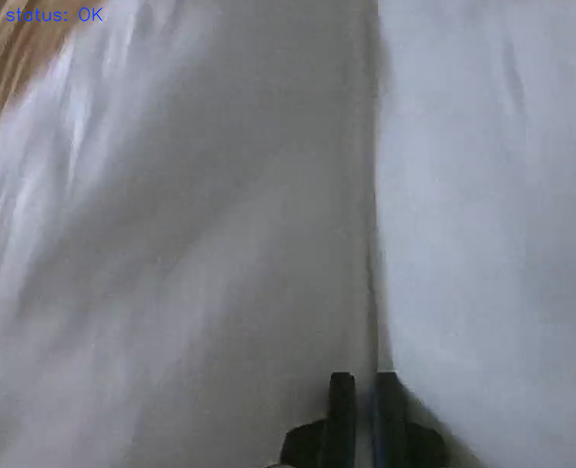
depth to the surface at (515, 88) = 11 centimetres
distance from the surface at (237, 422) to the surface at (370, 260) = 6 centimetres
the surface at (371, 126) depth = 14 centimetres
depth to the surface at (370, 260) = 13 centimetres
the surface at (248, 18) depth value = 17 centimetres
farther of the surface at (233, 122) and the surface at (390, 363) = the surface at (233, 122)
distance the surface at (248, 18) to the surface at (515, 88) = 11 centimetres
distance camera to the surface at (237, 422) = 12 centimetres
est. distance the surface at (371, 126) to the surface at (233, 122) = 5 centimetres
